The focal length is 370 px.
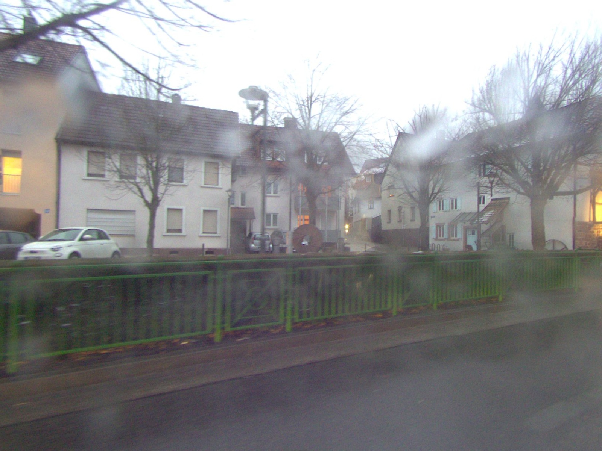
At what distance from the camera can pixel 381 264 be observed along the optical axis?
240 inches

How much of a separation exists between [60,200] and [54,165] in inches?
70.5

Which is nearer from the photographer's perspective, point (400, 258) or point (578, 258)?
point (400, 258)

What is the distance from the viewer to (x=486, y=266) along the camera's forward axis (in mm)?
7606

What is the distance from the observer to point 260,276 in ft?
16.2

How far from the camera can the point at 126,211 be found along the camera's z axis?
21388 mm

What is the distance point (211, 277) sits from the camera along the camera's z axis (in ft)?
15.0

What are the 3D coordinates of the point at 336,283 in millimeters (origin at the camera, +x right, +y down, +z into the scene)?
(536, 843, 5612)

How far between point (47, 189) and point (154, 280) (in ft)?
63.9

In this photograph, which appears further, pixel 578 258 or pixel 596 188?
pixel 596 188

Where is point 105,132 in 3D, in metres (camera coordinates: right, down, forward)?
(-6.98, -3.18, 13.28)

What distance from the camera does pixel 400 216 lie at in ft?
135

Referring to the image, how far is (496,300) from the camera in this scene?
24.4ft

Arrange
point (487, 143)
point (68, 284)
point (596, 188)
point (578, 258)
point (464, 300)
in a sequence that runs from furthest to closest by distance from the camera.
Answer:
point (596, 188) → point (487, 143) → point (578, 258) → point (464, 300) → point (68, 284)

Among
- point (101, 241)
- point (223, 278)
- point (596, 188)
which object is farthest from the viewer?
point (596, 188)

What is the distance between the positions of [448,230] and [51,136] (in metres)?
29.0

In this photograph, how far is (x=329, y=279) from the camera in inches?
218

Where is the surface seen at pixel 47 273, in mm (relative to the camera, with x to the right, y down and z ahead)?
(-2558, 461, 3751)

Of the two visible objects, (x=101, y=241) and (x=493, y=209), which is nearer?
(x=101, y=241)

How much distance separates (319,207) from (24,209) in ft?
69.7

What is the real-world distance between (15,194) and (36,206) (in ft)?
3.44

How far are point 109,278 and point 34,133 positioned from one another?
20113 mm

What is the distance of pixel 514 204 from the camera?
25.8 m
